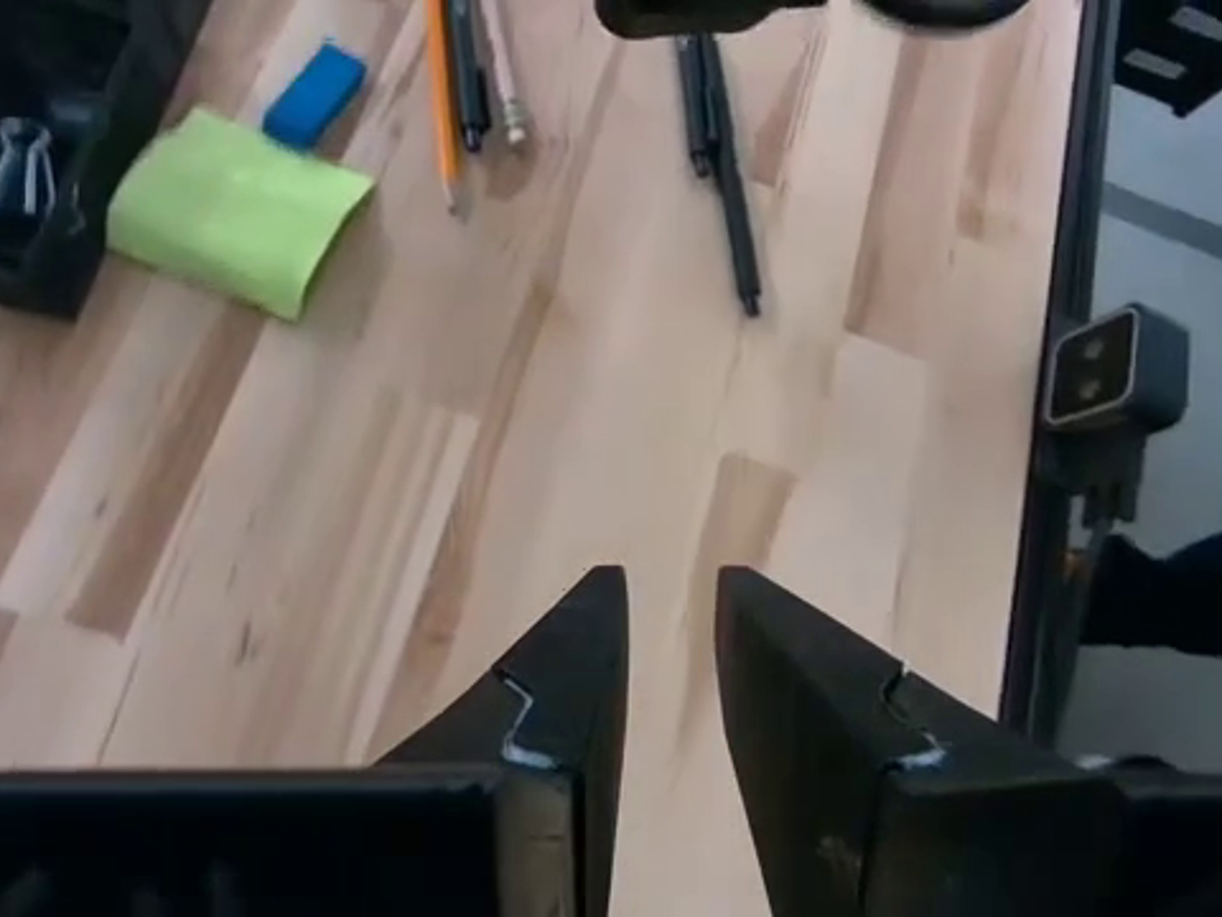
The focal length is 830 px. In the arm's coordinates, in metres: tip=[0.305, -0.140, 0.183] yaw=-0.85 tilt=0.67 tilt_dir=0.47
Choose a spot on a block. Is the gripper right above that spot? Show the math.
Block: at (311, 92)
Going straight down, the gripper lands at: (535, 680)
Offset right in the image ≈ -0.098 m
Offset up in the image ≈ 0.228 m
Image right, in the arm's axes = (cos(yaw), sin(yaw)) = (cos(-0.85), sin(-0.85)) = (0.660, -0.751)
Image up, in the arm's axes = (-sin(yaw), cos(yaw)) = (0.751, 0.660)
Move = offset right * image right + offset up * image up = -0.098 * (0.660, -0.751) + 0.228 * (0.751, 0.660) = (0.107, 0.224) m
Goal = tip + move = (0.305, -0.140) + (0.107, 0.224) = (0.412, 0.084) m
Length of the move = sqrt(0.107^2 + 0.224^2) = 0.248 m
Lined up (within 0.02 m)? 0.248 >= 0.02, so no
